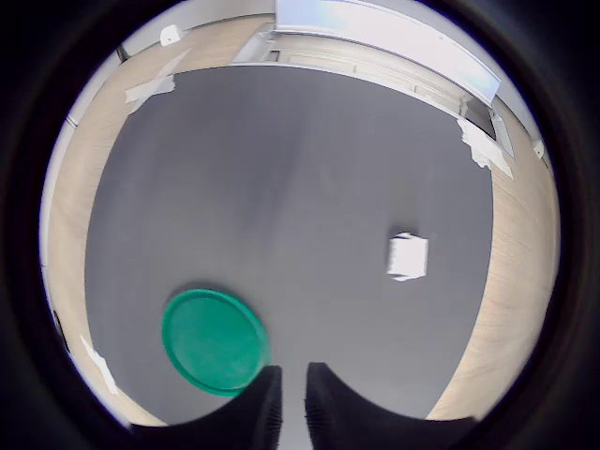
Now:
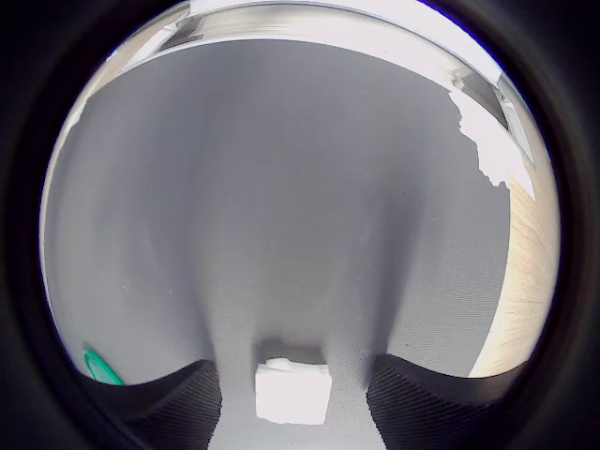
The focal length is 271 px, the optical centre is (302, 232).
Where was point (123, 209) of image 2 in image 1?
[301, 159]
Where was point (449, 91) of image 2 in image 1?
[457, 119]
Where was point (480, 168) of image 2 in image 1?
[472, 158]
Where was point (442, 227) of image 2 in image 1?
[456, 182]
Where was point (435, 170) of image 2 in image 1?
[451, 157]
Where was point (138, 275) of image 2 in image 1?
[317, 196]
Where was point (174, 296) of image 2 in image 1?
[345, 205]
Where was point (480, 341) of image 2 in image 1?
[488, 249]
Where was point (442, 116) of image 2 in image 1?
[453, 133]
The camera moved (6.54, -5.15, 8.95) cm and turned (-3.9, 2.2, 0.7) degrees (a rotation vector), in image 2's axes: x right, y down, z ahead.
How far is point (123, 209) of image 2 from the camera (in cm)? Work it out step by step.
Match in image 1: (301, 159)
Lens distortion: too large to triangulate
Estimated depth ≈ 8.1 cm
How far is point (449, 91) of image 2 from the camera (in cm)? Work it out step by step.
Match in image 1: (457, 119)
Lens distortion: too large to triangulate
Estimated depth ≈ 8.8 cm
